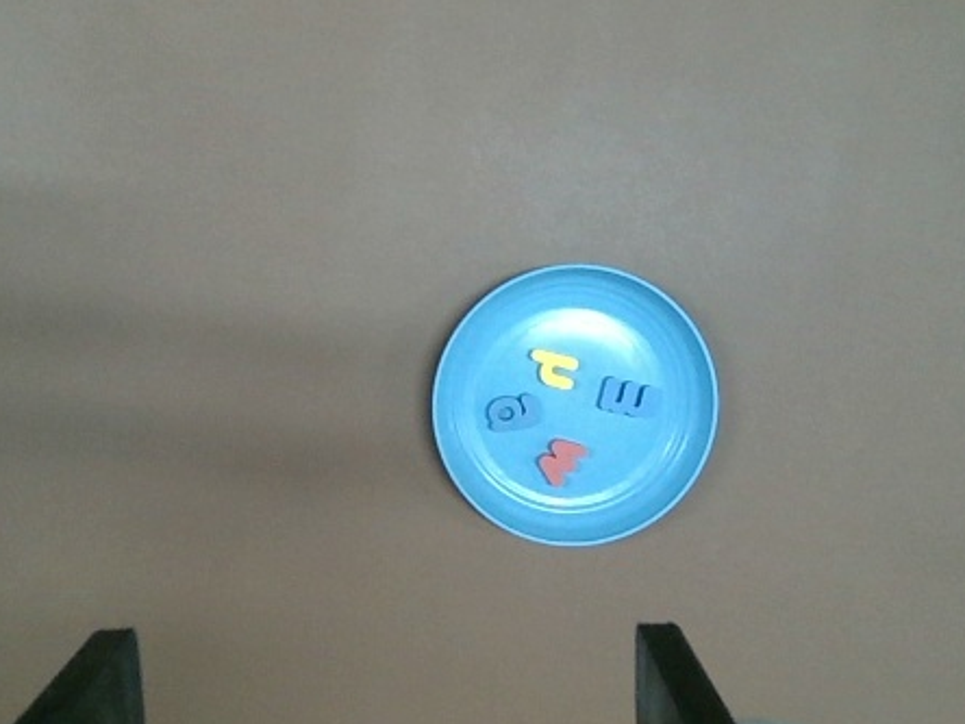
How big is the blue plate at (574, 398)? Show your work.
Physical size ~ 19.6 cm
Edge pixels: (433, 405), (718, 405)
Size in pixels = 718 - 433 = 285 px
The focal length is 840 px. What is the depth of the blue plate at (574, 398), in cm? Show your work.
Distance = focal length * physical size / size in pixels = 840 * 19.6 / 285 = 57.8 cm
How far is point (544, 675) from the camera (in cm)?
62.1
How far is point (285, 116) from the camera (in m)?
0.583
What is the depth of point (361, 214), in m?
0.590
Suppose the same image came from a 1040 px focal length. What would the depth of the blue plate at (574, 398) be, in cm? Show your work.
Distance = focal length * physical size / size in pixels = 1040 * 19.6 / 285 = 71.5 cm
